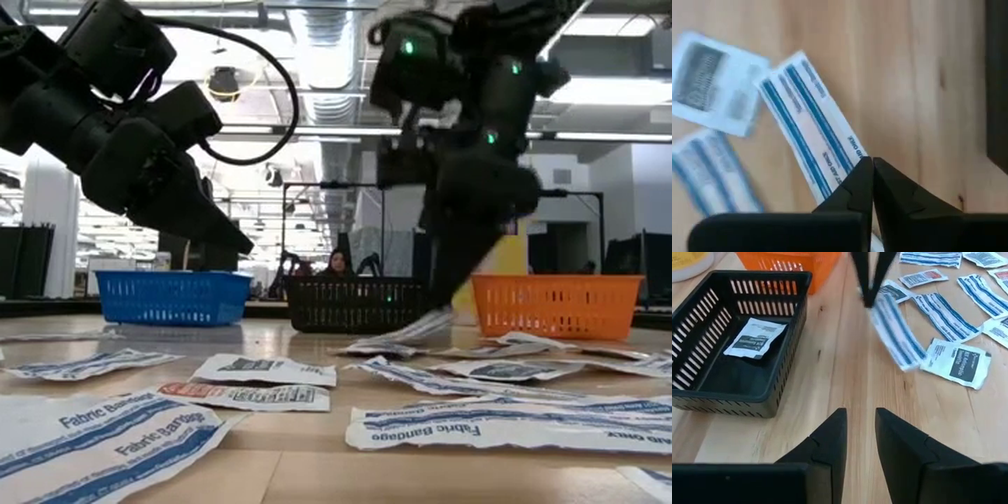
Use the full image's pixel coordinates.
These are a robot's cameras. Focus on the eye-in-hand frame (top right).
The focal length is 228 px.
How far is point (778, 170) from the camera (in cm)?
13.7
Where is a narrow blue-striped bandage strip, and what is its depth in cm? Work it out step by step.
Location: (802, 119)
Opposite edges: (787, 140), (839, 109)
Size in the image = √((839 − 787)² + (140 − 109)²) = 61 px
True size ≈ 3.6 cm
Depth = focal length × true size ÷ size in the image = 228 × 3.6 ÷ 61 = 13.5 cm
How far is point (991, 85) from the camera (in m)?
0.13
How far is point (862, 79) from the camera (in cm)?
13.5
